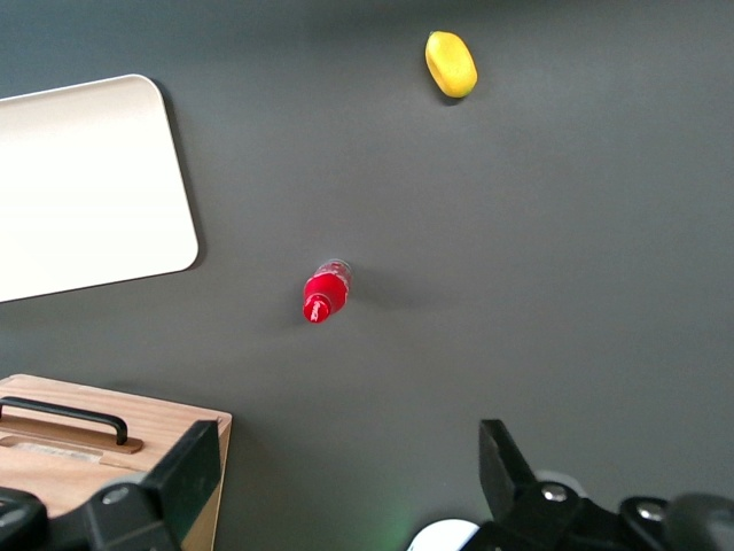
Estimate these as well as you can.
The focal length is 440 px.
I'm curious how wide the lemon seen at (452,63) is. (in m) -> A gripper closing on the lemon seen at (452,63) needs an opening of about 0.053 metres.
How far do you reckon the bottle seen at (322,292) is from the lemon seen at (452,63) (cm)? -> Straight-line distance, the bottle seen at (322,292) to the lemon seen at (452,63): 31.9 centimetres.
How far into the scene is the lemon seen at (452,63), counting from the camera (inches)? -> The camera is separated from the lemon seen at (452,63) by 21.1 inches.
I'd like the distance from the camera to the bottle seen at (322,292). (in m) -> The z-distance from the camera to the bottle seen at (322,292) is 0.494 metres.
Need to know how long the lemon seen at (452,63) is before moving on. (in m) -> The actual length of the lemon seen at (452,63) is close to 0.087 metres.
